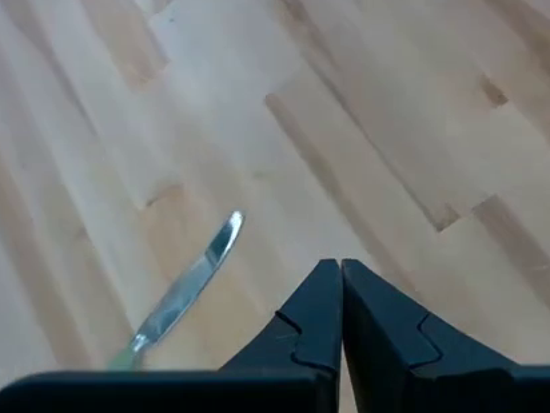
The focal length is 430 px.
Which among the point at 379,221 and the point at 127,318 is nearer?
the point at 379,221

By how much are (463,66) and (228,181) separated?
0.183 meters

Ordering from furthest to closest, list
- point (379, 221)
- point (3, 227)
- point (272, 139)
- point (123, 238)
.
point (3, 227) → point (123, 238) → point (272, 139) → point (379, 221)

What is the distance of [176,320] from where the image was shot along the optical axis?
0.320 metres

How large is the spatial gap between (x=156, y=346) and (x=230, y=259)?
8.4cm

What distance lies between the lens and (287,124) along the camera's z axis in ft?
1.050

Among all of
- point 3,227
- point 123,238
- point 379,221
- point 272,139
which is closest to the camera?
point 379,221

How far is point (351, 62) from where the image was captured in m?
0.312

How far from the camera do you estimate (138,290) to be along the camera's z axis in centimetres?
33.7

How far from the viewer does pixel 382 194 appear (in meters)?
0.287

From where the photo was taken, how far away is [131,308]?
0.336 m

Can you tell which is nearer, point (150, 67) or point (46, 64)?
point (150, 67)

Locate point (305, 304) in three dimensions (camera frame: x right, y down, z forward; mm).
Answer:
(6, 18, 79)

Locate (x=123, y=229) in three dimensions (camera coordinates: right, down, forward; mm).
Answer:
(-118, 18, 351)

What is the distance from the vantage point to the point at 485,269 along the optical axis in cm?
25.8

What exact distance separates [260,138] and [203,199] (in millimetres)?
63

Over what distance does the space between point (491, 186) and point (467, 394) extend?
0.255 metres

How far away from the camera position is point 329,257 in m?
0.292

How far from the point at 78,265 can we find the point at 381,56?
0.284 m

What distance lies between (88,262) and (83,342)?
0.202 feet

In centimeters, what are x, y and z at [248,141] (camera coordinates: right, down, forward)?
(-1.9, -4.9, 32.8)

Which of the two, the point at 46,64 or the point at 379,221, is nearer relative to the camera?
the point at 379,221

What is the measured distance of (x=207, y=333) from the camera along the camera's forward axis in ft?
1.023
